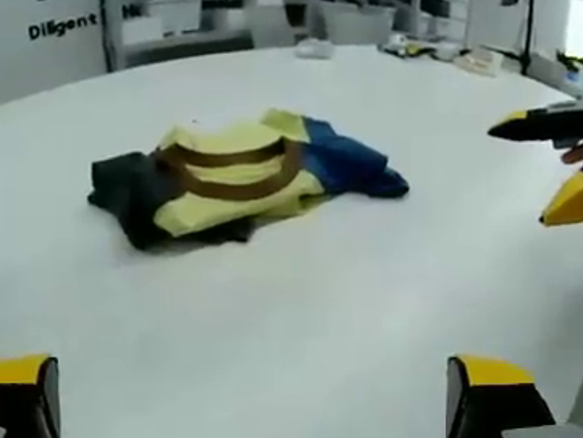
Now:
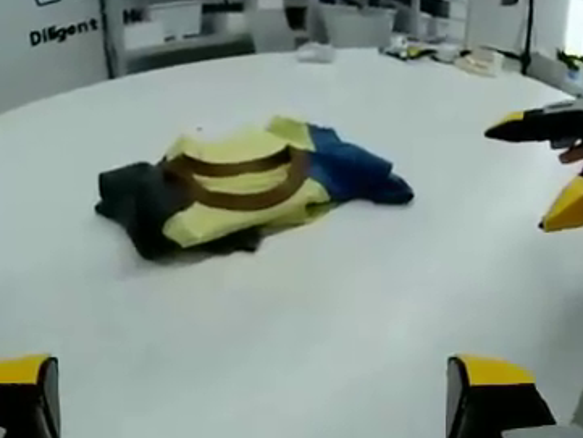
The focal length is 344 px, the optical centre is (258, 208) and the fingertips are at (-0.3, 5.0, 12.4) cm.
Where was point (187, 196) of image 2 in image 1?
[179, 186]
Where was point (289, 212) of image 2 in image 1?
[282, 203]
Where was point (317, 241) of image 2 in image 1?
[311, 233]
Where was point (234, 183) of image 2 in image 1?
[227, 173]
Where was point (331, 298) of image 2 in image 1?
[325, 290]
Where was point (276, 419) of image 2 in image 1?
[268, 413]
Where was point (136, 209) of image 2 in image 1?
[129, 199]
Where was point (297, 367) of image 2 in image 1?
[290, 360]
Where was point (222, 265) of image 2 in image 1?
[214, 256]
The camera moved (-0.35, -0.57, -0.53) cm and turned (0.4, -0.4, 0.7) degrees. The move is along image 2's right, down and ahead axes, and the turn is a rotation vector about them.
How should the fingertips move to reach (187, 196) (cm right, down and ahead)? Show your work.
Match in image 1: (179, 186)
Lens distortion: small
Corrected for the turn = (179, 186) rotated by (-0.4, 0.4, -0.7) degrees = (181, 189)
Shift in y = 189 - 196 = -7 px, too small to triangulate
Estimated depth ~ 31.1 cm
Right of the camera = (x - centre x) * depth / focal length = (187 - 258) * 31.1 / 344 = -6.4 cm
Down from the camera = (y - centre y) * depth / focal length = (196 - 208) * 31.1 / 344 = -1.1 cm
Offset = (right, down, depth) - fingertips = (-6.4, -1.1, 31.1) - (-0.3, 5.0, 12.4) = (-6.1, -6.1, 18.7) cm
Would closing now pinch that exact spot? no
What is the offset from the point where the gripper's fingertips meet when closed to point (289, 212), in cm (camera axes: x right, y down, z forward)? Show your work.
Match in image 1: (282, 203)
Lens distortion: small
Corrected for the turn = (282, 203) rotated by (-0.4, 0.4, -0.7) degrees = (284, 205)
Shift in y = 205 - 212 = -7 px, too small to triangulate
Estimated depth ~ 32.3 cm
Right of the camera = (x - centre x) * depth / focal length = (289 - 258) * 32.3 / 344 = 2.9 cm
Down from the camera = (y - centre y) * depth / focal length = (212 - 208) * 32.3 / 344 = 0.4 cm
Offset = (right, down, depth) - fingertips = (2.9, 0.4, 32.3) - (-0.3, 5.0, 12.4) = (3.2, -4.6, 19.9) cm
Would closing now pinch that exact spot? no
